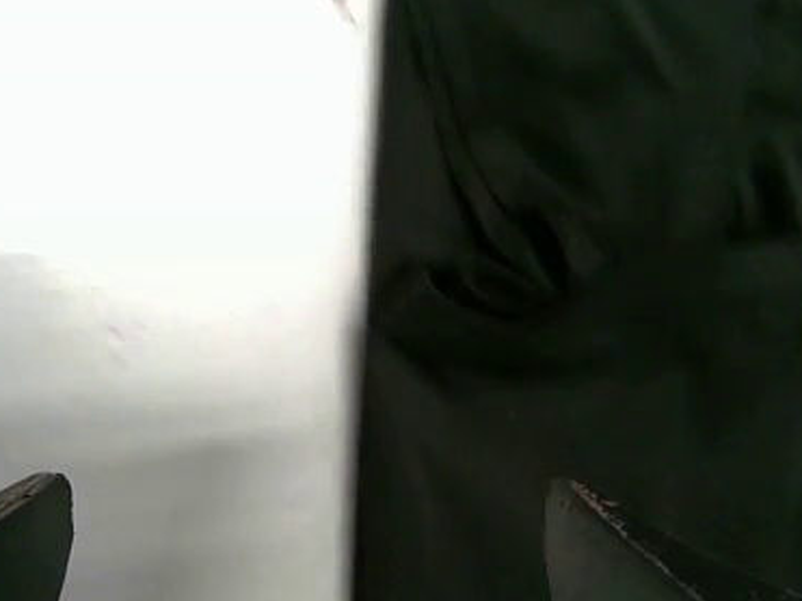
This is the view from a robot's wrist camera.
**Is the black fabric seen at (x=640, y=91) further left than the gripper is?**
no

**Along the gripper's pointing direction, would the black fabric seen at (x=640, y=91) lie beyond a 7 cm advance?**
yes

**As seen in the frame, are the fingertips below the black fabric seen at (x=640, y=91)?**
yes

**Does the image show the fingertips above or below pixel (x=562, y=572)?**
above

